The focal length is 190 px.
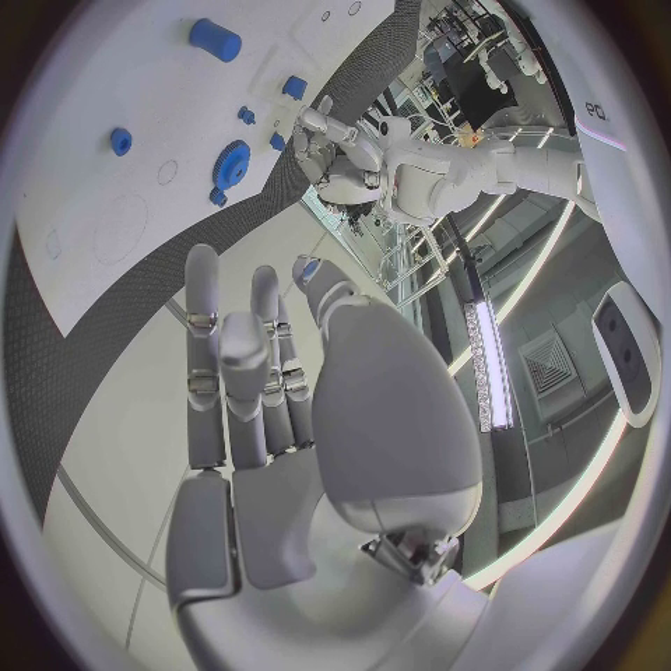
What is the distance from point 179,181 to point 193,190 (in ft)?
0.117

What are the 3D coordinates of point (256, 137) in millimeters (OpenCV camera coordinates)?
(-107, -235, 208)

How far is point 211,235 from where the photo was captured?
0.311 metres

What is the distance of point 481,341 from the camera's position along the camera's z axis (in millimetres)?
533

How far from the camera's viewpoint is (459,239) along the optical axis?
0.623 meters

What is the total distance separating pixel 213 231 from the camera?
0.306 meters

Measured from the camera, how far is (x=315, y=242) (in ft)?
4.649

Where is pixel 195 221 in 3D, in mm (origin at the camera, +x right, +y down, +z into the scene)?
(-203, -140, 225)

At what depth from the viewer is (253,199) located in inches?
14.62

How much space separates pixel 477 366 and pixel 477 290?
0.775ft

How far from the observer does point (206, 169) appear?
0.560 feet

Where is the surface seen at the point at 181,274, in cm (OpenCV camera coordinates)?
(-27.9, -9.3, 28.6)

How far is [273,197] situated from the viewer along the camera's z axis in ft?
1.565

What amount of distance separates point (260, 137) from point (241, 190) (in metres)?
0.101

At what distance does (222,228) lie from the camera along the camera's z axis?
33.7 centimetres
